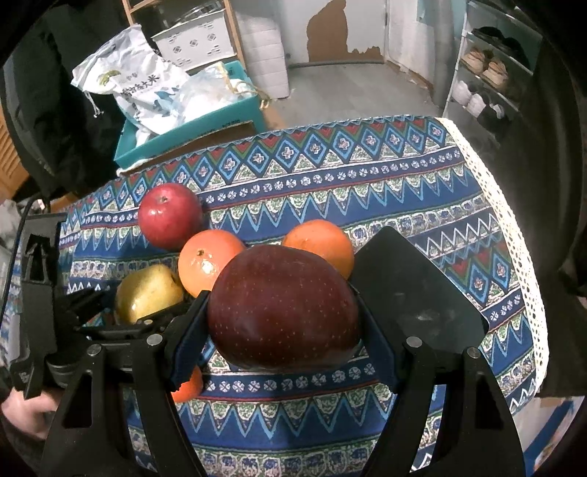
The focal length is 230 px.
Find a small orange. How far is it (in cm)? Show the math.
Location: (321, 237)
Endpoints: (294, 227), (354, 259)
Span in the image = √((354 − 294)² + (259 − 227)²) = 68 px
Actual span ≈ 5.4 cm
Depth = focal length × actual span ÷ span in the image = 230 × 5.4 ÷ 68 = 18.3 cm
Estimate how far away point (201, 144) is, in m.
0.436
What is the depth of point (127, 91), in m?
0.334
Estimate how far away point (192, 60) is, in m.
0.480
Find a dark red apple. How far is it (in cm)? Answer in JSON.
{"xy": [282, 310], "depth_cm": 8.2}
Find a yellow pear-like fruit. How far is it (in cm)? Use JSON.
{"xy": [151, 288], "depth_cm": 16.6}
